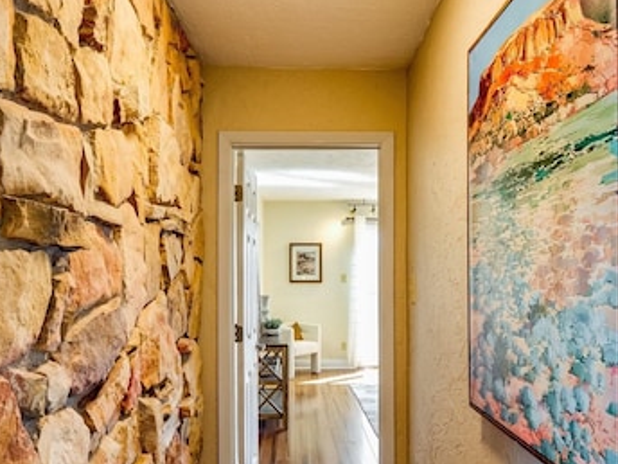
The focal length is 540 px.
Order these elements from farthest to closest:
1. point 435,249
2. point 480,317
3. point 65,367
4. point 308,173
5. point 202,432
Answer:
point 308,173
point 202,432
point 435,249
point 480,317
point 65,367

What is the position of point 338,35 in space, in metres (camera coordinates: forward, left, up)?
(2.34, -0.12, 0.81)

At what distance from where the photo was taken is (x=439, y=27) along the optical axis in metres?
2.09

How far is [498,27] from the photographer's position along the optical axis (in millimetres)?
1402

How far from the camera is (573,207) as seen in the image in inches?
39.2

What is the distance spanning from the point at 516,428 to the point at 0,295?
1.08 metres

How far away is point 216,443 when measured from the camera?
2561 millimetres

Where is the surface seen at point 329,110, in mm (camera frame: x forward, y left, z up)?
(2703, -99, 581)

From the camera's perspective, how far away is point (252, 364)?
3043 mm

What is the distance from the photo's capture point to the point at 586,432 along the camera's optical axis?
914 millimetres

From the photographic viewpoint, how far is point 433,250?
6.94ft

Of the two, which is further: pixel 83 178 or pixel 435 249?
pixel 435 249

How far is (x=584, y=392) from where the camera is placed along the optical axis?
93 cm

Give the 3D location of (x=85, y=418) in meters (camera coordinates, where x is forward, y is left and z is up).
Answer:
(1.10, 0.47, -0.39)

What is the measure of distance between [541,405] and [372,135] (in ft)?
5.95

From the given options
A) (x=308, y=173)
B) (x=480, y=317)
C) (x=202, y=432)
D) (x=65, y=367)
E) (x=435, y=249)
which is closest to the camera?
(x=65, y=367)

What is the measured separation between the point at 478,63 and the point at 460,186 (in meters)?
0.39

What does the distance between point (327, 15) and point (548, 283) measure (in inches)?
58.4

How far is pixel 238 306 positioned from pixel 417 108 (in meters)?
1.27

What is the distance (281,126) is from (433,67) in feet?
2.70

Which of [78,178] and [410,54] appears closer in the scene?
[78,178]

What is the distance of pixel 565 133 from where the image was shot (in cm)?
104
